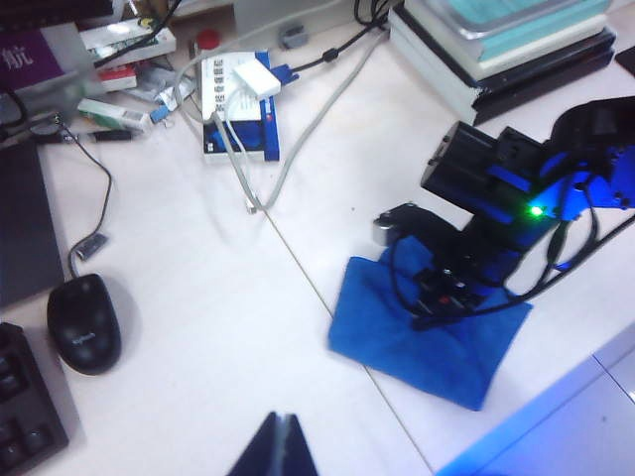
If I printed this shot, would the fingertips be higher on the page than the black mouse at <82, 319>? no
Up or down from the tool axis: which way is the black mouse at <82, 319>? down
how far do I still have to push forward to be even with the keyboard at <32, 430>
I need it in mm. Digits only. 205
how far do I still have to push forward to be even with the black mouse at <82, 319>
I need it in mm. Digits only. 290
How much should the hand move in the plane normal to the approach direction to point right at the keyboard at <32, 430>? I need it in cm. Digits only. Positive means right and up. -25.8, -26.9
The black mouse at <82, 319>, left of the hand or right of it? left
